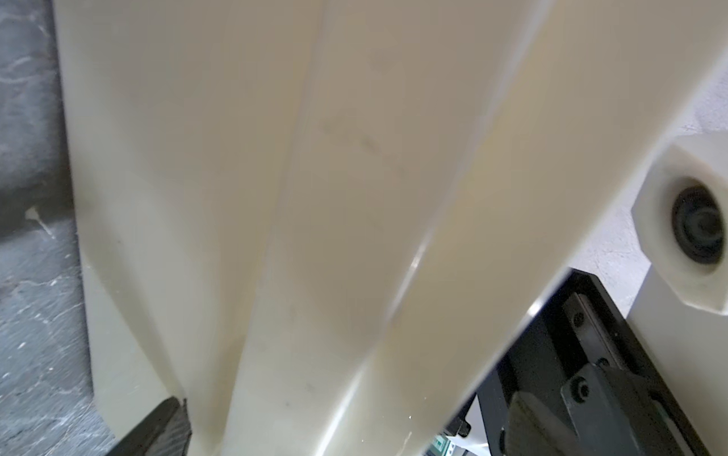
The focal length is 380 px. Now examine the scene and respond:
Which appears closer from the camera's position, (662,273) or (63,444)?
(662,273)

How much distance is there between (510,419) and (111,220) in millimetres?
103

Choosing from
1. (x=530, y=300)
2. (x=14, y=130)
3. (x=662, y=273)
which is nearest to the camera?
(x=530, y=300)

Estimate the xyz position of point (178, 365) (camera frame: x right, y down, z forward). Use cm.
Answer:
(-4.8, 3.3, 9.9)

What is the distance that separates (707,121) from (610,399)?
20.43 inches

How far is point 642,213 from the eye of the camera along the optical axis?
10.1 centimetres

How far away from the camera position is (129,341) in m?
0.11

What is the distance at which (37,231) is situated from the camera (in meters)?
0.09

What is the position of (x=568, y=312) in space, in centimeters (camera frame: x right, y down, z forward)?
(8.4, 3.2, 16.5)

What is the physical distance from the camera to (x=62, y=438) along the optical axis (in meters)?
0.14

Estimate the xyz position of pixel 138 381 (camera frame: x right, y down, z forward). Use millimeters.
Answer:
(-69, 43, 115)

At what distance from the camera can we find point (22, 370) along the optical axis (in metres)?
0.11

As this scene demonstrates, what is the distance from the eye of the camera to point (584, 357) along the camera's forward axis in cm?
15.3

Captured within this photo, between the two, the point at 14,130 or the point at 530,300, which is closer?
the point at 530,300

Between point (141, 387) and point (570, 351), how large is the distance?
15.5cm

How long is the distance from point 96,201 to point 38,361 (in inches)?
2.31

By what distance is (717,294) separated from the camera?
0.278 ft

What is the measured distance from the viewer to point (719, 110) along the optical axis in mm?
464

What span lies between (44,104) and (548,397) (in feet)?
0.58

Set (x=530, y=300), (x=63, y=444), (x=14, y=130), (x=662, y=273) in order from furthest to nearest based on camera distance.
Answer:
1. (x=63, y=444)
2. (x=662, y=273)
3. (x=14, y=130)
4. (x=530, y=300)

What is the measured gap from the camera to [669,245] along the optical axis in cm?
9.7

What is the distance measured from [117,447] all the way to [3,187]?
5.8 centimetres

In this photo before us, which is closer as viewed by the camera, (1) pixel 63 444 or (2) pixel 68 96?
(2) pixel 68 96
